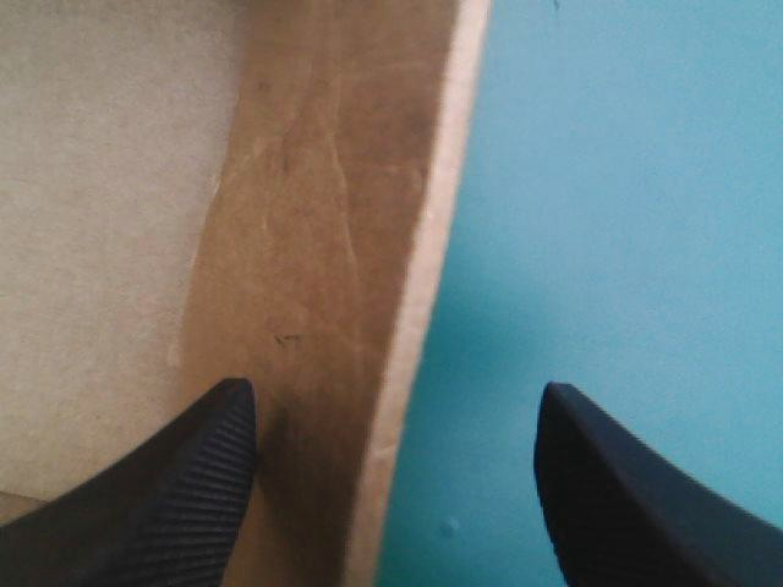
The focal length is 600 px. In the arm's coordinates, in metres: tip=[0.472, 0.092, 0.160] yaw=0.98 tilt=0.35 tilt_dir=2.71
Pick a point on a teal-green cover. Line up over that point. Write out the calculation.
Teal-green cover: at (636, 184)
Where the gripper would land: (396, 423)
Gap right in the image ≈ 0.070 m
Gap up in the image ≈ 0.058 m
Image right, in the arm's axes = (cos(yaw), sin(yaw)) = (cos(0.98), sin(0.98)) = (0.557, 0.830)
Image up, in the arm's axes = (-sin(yaw), cos(yaw)) = (-0.830, 0.557)
Move = gap right · image right + gap up · image up = 0.070 · (0.557, 0.830) + 0.058 · (-0.830, 0.557) = (-0.009, 0.090) m
Target = tip + move = (0.472, 0.092) + (-0.009, 0.090) = (0.463, 0.182) m
Length of the move = √((-0.009)² + 0.090²) = 0.090 m
Lined up already (within 0.02 m)? 0.090 ≥ 0.02, so no
